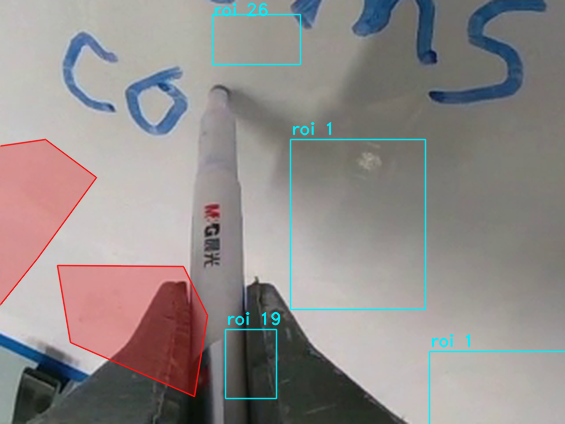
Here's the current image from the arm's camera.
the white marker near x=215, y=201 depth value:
152 mm
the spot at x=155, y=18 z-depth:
173 mm
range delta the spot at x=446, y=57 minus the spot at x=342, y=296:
-48 mm
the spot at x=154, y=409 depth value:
84 mm
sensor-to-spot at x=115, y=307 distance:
239 mm
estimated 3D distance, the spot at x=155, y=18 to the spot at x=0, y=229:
98 mm
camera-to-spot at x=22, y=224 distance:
228 mm
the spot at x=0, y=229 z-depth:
232 mm
